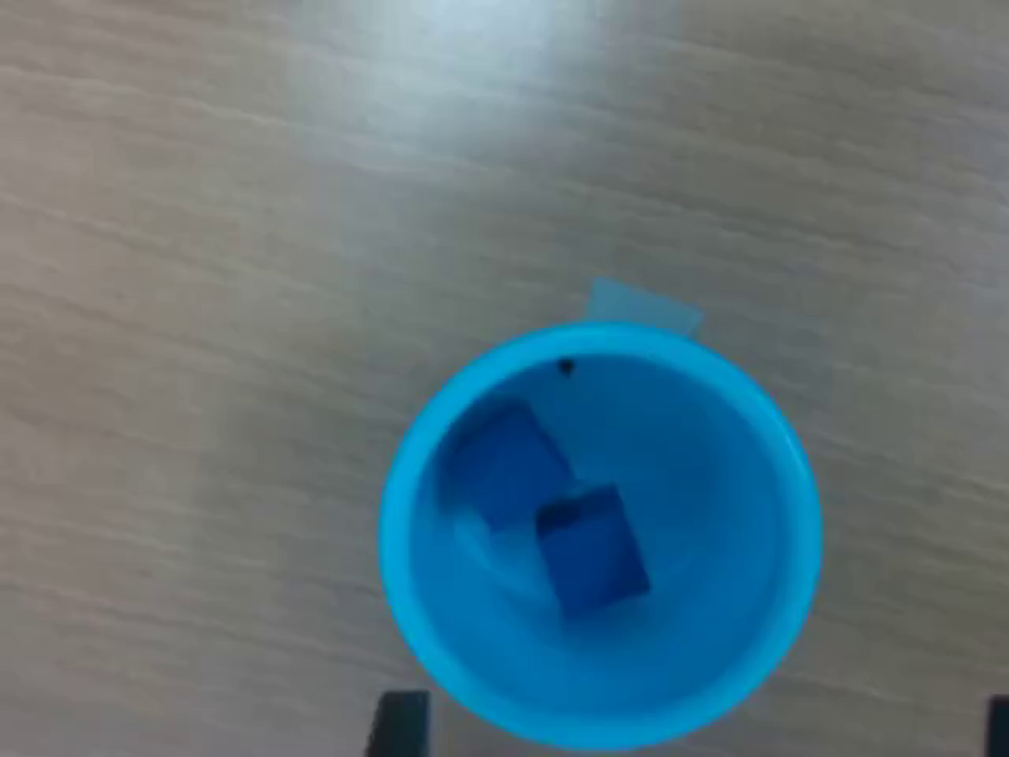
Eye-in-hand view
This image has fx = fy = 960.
the blue bin @ <413, 521> width, estimated	0.10 m.
